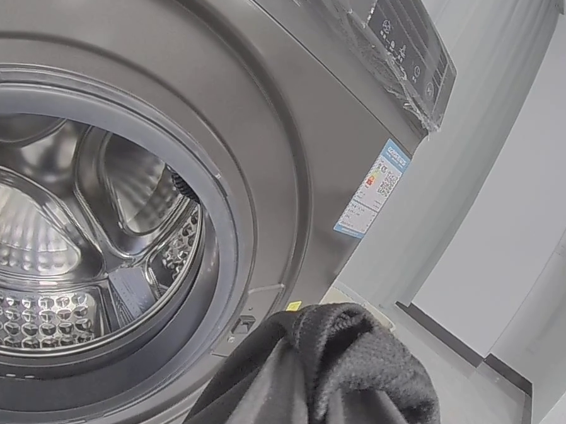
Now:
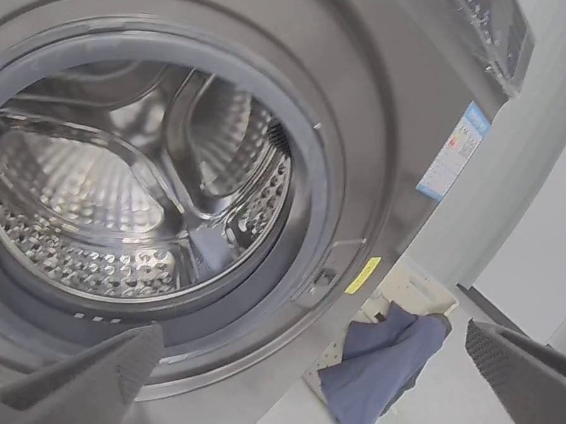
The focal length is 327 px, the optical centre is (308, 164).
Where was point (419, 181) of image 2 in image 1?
[336, 223]
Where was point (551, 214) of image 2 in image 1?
[483, 229]
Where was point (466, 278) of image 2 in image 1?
[405, 296]
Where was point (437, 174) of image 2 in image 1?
[355, 214]
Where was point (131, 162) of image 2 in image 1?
[42, 201]
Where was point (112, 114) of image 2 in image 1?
[22, 150]
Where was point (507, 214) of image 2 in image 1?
[441, 231]
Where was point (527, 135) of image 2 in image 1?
[457, 155]
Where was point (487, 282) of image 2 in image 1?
[425, 298]
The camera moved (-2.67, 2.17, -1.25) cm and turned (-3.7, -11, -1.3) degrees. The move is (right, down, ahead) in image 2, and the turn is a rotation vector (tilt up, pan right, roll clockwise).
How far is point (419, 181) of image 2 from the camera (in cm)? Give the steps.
Match in image 1: (336, 223)
Lens distortion: small
With the camera's turn undone = (336, 223) rotated by (3.7, 11, 1.3) degrees = (399, 204)
Shift in y = 204 − 181 = 23 px
Pixels from centre = 204 − 164 = 40 px
Depth = (focal length × move down − pixels from centre × move ahead) ÷ shift = (327 × 2.17 − 40 × (-1.25)) ÷ 23 = (709.59 − (-50)) ÷ 23 = 759.59 ÷ 23 = 33.0 cm
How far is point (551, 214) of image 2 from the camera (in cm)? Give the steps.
Match in image 1: (483, 229)
Lens distortion: too large to triangulate
Depth ≈ 192.9 cm
